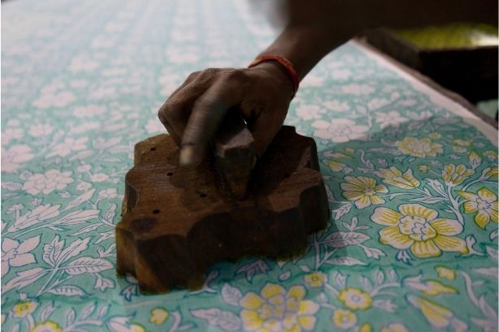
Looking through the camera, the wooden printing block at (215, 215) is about 50.1 centimeters away.
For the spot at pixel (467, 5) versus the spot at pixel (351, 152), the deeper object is the spot at pixel (351, 152).
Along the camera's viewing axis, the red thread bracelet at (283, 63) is 61.5 centimeters out.
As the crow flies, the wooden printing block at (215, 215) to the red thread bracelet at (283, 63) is 18.9 centimeters.
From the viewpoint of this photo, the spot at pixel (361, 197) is 58.7 centimeters away.
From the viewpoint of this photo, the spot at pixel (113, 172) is 66.9 centimeters away.
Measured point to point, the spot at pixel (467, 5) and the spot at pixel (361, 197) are 20.2 centimeters apart.
